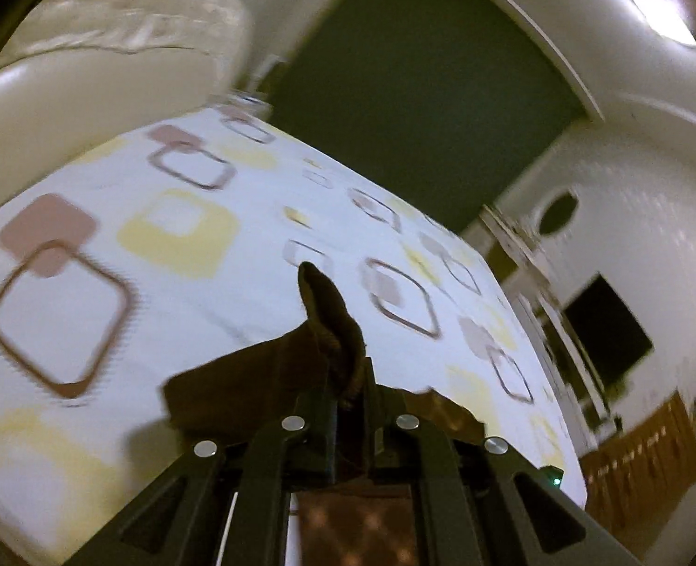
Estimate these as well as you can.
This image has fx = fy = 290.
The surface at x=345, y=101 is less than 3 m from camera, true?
Yep.
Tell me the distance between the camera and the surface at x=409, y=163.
It's 2.69 m away.
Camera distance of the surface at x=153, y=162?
About 0.55 m from the camera.
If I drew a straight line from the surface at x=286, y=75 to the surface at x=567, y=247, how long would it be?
It comes to 3.12 m.
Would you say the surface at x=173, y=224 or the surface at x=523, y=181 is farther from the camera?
the surface at x=523, y=181
